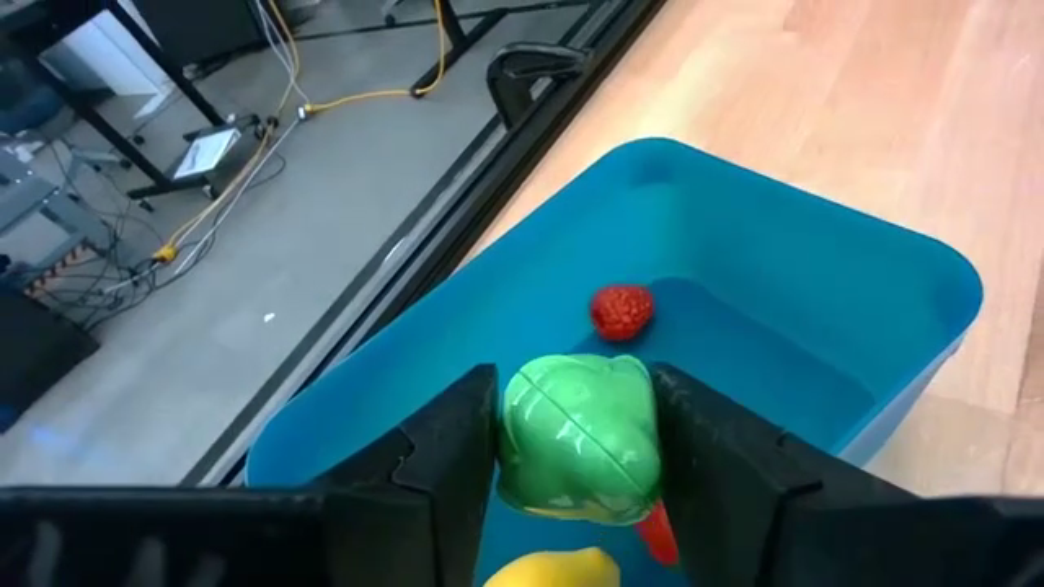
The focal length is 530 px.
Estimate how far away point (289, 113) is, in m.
3.103
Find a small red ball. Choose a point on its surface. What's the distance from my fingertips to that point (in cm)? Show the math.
Where the fingertips would meet: at (576, 391), depth ~ 11.0 cm
Small red ball: at (622, 304), depth ~ 21.0 cm
Forward = object depth - fingertip depth = 21.0 - 11.0 = 10.0 cm
Right of the fingertips ~ 2.8 cm
Down from the fingertips ~ -1.7 cm
Straight-line distance = sqrt(forward**2 + right**2 + down**2) = sqrt(10.0**2 + 2.8**2 + (-1.7)**2) = 10.5 cm
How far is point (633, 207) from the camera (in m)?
0.213
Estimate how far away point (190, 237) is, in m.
2.516
